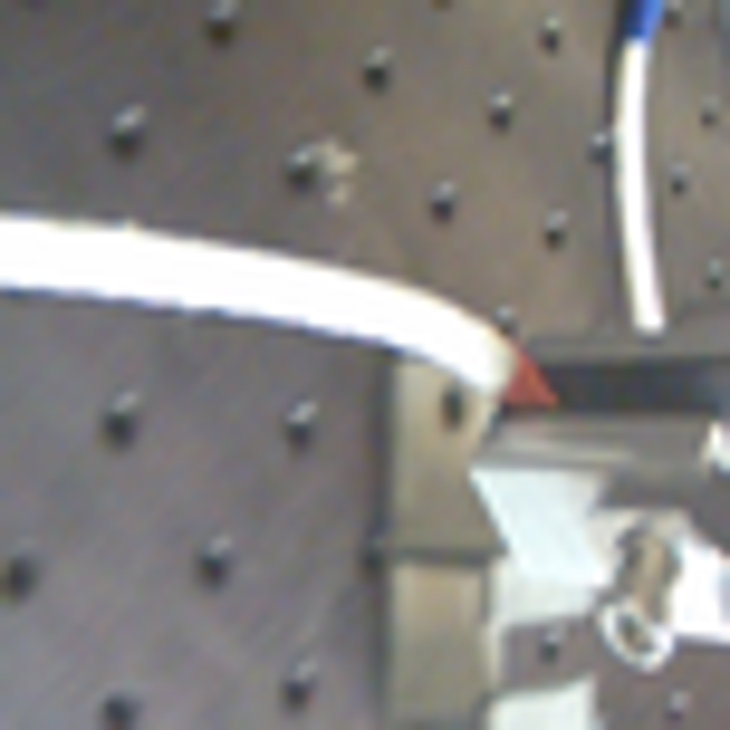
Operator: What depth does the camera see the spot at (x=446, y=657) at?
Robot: 19.9 cm
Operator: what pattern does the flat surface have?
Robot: It has a regular grid of small dark holes.
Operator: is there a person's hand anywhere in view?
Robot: No, no hand visible.
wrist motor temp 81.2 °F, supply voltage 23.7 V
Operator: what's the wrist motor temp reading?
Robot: The wrist motor temp reads 81.2 °F.
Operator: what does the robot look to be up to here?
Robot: It's hard to be sure, but it may be handling or routing a white cable-like piece over a perforated board.
